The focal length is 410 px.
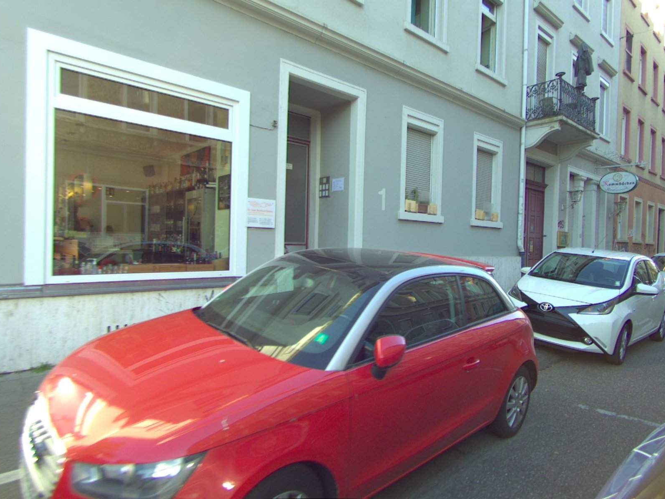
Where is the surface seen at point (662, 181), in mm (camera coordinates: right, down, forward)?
(16375, -3255, 21192)

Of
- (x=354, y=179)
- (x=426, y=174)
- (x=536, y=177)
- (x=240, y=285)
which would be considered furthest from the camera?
(x=536, y=177)

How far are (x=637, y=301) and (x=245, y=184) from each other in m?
5.71

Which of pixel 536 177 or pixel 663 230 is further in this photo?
pixel 663 230

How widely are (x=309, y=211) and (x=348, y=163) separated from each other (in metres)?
1.25

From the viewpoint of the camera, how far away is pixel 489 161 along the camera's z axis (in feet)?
34.6

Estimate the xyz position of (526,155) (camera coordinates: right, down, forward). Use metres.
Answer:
(5.15, -2.40, 11.19)

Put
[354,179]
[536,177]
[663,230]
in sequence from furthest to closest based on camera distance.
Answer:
1. [663,230]
2. [536,177]
3. [354,179]

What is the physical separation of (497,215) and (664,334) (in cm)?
421

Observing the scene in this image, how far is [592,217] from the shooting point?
15314 millimetres

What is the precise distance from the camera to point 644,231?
19.5 metres

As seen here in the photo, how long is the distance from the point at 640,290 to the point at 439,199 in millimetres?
3848

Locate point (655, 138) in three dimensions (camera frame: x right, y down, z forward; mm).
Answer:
(15887, -5258, 20998)

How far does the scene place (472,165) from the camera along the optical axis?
9695 mm

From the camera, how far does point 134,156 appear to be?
31.5 feet

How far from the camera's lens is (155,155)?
382 inches

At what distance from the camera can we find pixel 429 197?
876cm

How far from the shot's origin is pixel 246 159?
5.73 meters

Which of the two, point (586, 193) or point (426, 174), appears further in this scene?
point (586, 193)

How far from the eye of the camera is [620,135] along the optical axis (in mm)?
16722

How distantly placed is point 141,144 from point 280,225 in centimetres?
425

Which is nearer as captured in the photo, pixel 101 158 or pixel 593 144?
pixel 101 158

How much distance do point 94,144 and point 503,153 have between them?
31.4ft
